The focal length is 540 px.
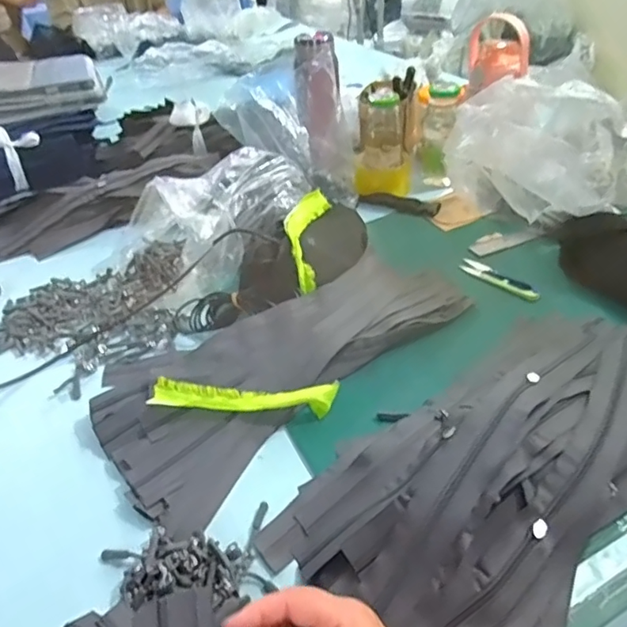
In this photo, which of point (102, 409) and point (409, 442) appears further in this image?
point (102, 409)

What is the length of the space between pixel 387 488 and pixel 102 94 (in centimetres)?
117.4

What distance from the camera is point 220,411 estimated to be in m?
0.537

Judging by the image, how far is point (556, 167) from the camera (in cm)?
64.4

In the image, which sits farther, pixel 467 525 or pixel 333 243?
pixel 333 243

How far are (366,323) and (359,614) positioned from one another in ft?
1.074

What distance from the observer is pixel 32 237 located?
2.884 ft

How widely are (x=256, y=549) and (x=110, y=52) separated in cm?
185.0

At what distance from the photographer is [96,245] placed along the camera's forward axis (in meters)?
0.863

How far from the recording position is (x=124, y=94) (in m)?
1.504

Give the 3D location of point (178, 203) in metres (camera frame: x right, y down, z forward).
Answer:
(-0.181, -0.148, 0.718)

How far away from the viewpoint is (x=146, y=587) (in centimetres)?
41.3

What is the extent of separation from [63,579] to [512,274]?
23.81 inches

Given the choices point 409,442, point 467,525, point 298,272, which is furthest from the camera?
point 298,272

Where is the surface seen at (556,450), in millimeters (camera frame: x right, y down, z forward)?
(195, 110, 429)

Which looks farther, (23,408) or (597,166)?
(597,166)

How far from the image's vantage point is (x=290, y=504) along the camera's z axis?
479 mm

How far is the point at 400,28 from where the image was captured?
253.8cm

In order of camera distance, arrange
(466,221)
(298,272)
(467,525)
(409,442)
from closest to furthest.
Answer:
(467,525) < (409,442) < (298,272) < (466,221)

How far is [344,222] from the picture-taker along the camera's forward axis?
0.743 meters

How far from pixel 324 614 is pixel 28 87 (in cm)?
128.4

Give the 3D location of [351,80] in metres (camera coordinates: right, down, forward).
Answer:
(0.090, -0.557, 1.277)

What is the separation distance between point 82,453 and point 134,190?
490 mm
